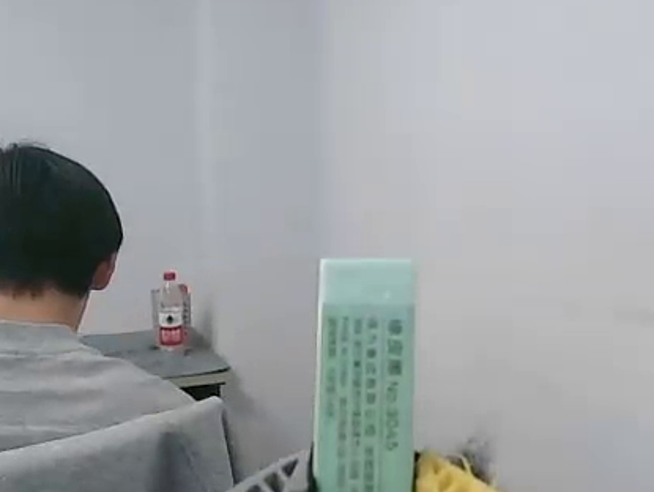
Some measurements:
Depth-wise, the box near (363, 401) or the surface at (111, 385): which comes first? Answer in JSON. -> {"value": "box near (363, 401)"}
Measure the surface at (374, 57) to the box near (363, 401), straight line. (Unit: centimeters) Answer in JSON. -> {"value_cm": 166.3}
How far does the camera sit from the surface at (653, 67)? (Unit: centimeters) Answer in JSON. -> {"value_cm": 94.2}
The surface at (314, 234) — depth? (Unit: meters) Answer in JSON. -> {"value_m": 1.922}
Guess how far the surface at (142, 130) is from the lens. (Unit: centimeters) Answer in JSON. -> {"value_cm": 197.4}
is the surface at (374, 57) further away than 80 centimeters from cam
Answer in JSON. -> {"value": true}
